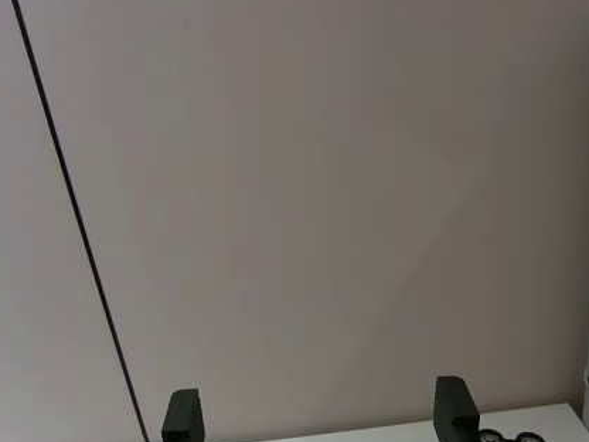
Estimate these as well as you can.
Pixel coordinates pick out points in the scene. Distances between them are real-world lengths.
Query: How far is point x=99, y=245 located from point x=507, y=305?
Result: About 36.4 centimeters, straight-line.
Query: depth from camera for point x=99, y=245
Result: Its depth is about 47.9 centimeters.
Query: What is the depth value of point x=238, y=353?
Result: 51.6 centimeters, roughly.
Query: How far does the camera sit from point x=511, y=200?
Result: 46.2 centimeters from the camera.
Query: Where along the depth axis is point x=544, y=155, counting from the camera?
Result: Roughly 44.8 centimeters.
